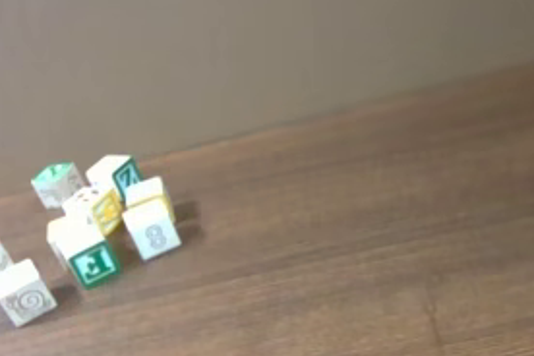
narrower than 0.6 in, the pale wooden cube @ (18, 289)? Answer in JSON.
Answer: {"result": false}
